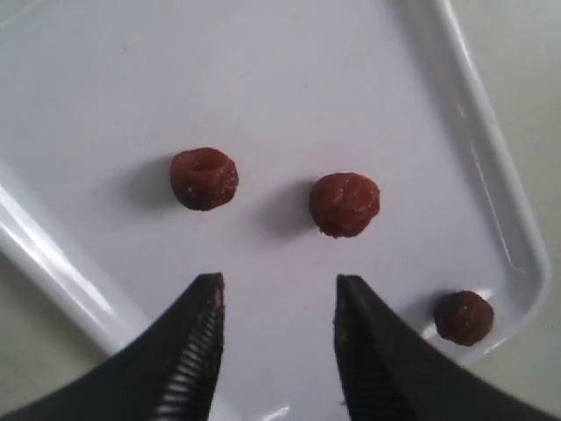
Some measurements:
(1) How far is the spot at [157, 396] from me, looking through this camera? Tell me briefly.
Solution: The camera is 66 millimeters from the spot at [157, 396].
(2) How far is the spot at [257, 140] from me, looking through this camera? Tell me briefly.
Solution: The camera is 172 millimeters from the spot at [257, 140].
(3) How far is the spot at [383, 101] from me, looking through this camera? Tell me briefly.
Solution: The camera is 182 millimeters from the spot at [383, 101].
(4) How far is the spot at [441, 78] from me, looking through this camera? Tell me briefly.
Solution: The camera is 186 millimeters from the spot at [441, 78].
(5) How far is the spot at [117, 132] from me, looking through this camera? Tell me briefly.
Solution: The camera is 158 millimeters from the spot at [117, 132].
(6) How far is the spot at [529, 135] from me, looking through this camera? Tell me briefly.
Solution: The camera is 210 millimeters from the spot at [529, 135].
